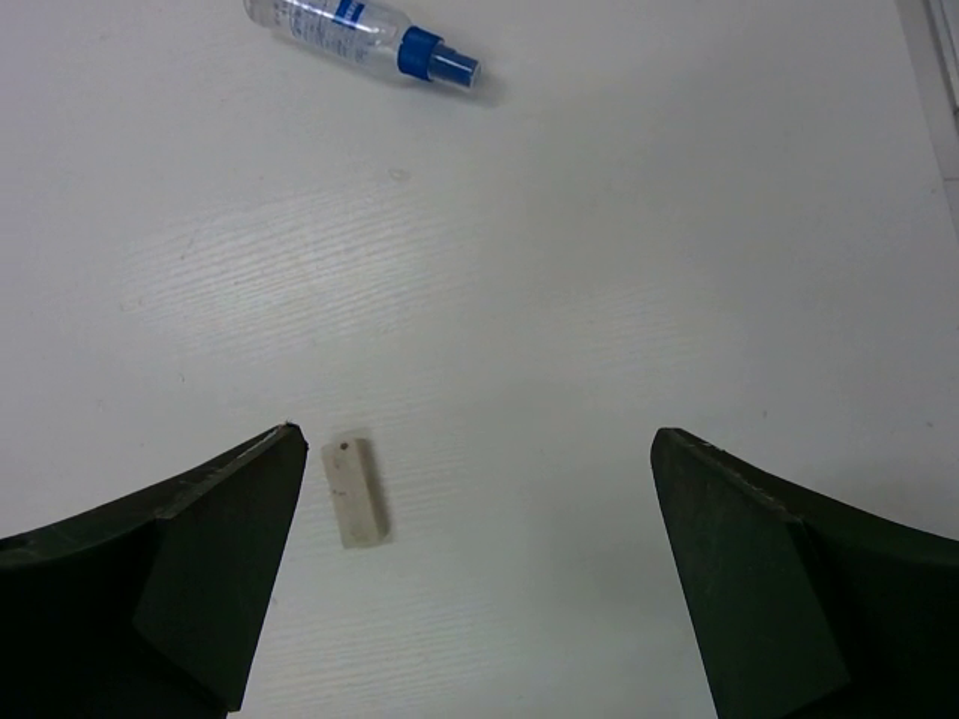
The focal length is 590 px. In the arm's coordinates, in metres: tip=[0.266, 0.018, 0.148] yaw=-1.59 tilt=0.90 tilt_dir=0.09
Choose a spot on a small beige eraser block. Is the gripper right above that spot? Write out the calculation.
Small beige eraser block: at (348, 460)
Going straight down, the gripper lands at: (522, 409)
Error right in the picture ≈ -0.088 m
Error up in the picture ≈ -0.025 m
Picture right, in the arm's axes = (cos(yaw), sin(yaw)) = (cos(-1.59), sin(-1.59)) = (-0.019, -1.000)
Picture up, in the arm's axes = (-sin(yaw), cos(yaw)) = (1.000, -0.019)
Move = error right * picture right + error up * picture up = -0.088 * (-0.019, -1.000) + (-0.025) * (1.000, -0.019) = (-0.023, 0.088) m
Goal = tip + move = (0.266, 0.018) + (-0.023, 0.088) = (0.243, 0.106) m
Length of the move = sqrt((-0.023)^2 + 0.088^2) = 0.091 m
Lined up (within 0.02 m)? 0.091 >= 0.02, so no
